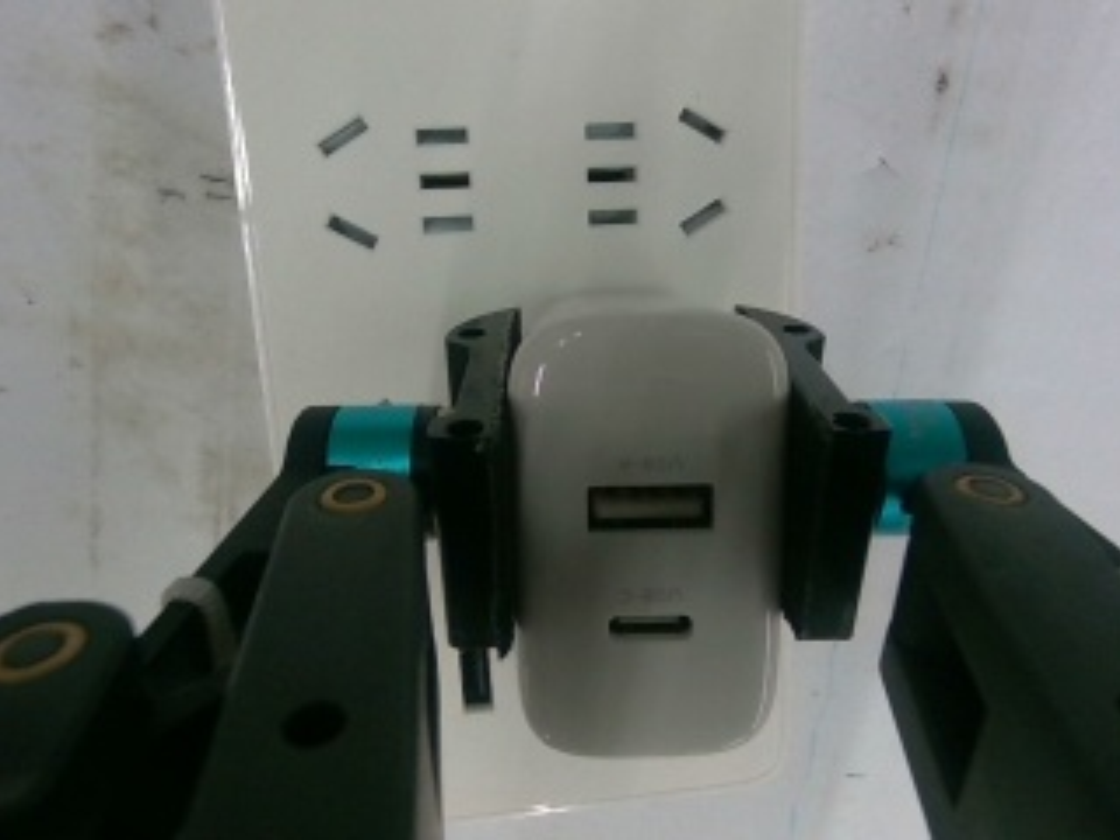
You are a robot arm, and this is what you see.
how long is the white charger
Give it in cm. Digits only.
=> 5.8
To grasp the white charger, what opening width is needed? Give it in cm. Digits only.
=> 3.1
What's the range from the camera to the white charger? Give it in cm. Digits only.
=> 8.7
